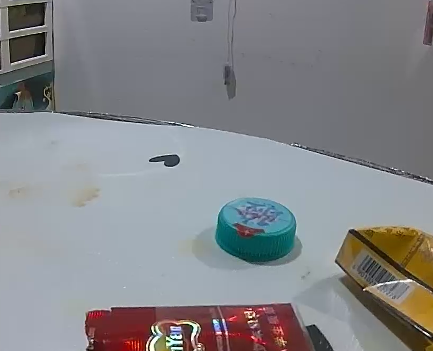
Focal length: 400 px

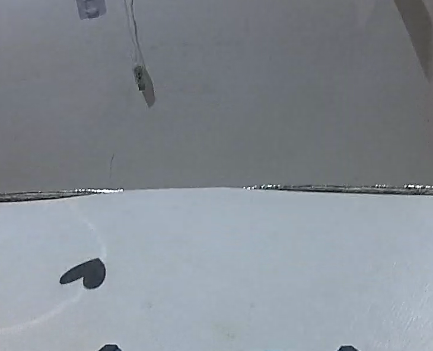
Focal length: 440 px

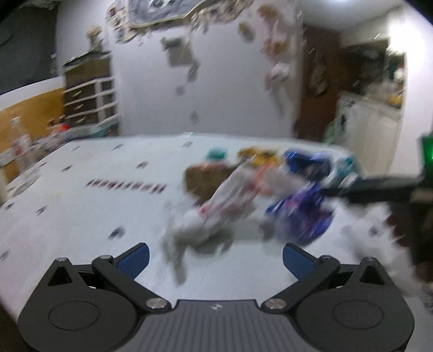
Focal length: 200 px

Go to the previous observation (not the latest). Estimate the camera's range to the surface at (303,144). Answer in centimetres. Its depth is about 82.9cm.
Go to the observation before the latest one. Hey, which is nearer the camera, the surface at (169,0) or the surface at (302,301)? The closer one is the surface at (302,301).
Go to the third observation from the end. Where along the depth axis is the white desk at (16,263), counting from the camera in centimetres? The camera is 21.3cm from the white desk at (16,263).
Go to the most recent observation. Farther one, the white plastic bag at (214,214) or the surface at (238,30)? The surface at (238,30), by depth.
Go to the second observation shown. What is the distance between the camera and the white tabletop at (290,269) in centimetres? Its depth is about 22.3cm.
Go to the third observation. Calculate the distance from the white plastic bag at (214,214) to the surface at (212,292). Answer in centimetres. My estimate is 10.1cm.
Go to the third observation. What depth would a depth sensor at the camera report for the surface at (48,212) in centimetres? I'd estimate 30.6cm.
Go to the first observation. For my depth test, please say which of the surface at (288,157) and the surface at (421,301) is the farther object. The surface at (288,157).
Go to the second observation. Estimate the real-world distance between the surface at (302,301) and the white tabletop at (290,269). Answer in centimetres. About 2.5cm, straight-line.
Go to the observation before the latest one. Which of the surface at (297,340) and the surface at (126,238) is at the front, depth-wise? It looks like the surface at (297,340) is nearer.
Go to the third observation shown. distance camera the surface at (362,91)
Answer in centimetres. 203.5cm.
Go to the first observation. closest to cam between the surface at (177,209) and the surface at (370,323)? It's the surface at (370,323).
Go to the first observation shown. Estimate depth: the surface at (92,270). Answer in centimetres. The depth is 21.0cm.
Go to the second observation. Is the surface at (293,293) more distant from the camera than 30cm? No
